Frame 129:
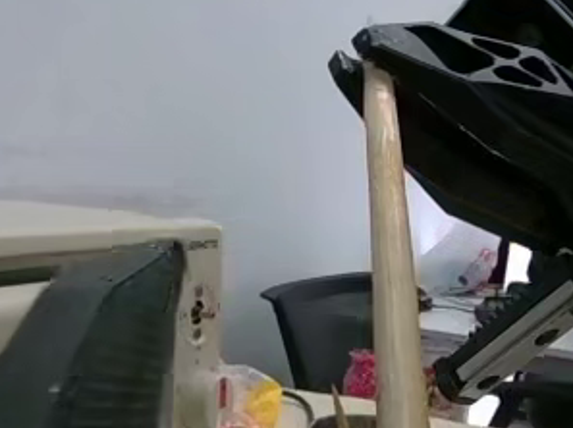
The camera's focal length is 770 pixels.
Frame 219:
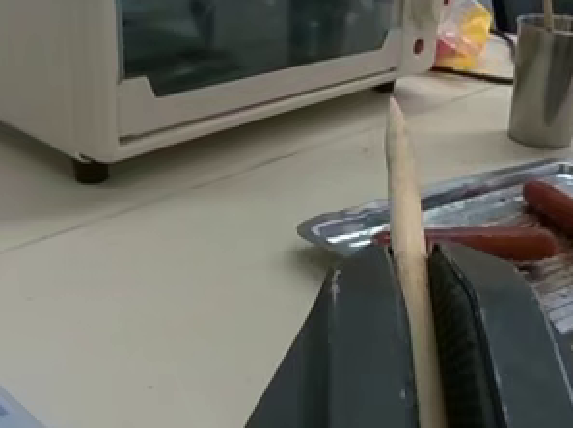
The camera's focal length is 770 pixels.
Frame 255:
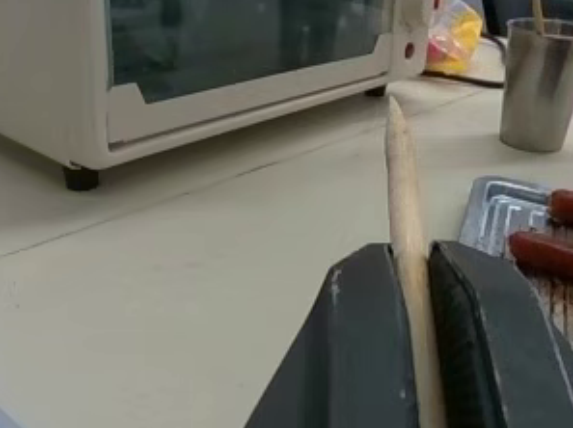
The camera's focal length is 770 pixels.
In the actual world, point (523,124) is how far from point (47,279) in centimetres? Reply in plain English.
In the real scene, point (523,124) and point (47,279) are separated by 35.3 centimetres, point to point.
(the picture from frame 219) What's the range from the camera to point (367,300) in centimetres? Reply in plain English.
The picture puts point (367,300) at a depth of 7.8 centimetres.
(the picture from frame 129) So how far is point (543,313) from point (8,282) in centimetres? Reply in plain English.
A straight line from point (543,313) to point (8,282) would be 25.3 centimetres long.
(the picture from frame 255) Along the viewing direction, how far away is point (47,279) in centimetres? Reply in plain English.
The estimated depth of point (47,279) from the camera is 34.9 centimetres.
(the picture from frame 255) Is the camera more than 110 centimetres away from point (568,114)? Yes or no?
No.
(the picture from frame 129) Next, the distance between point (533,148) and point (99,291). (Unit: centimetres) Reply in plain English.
From point (533,148) to point (99,291) it is 10.4 centimetres.
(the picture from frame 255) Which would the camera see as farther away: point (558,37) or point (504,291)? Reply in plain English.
Looking at point (558,37) and point (504,291), the one further back is point (558,37).
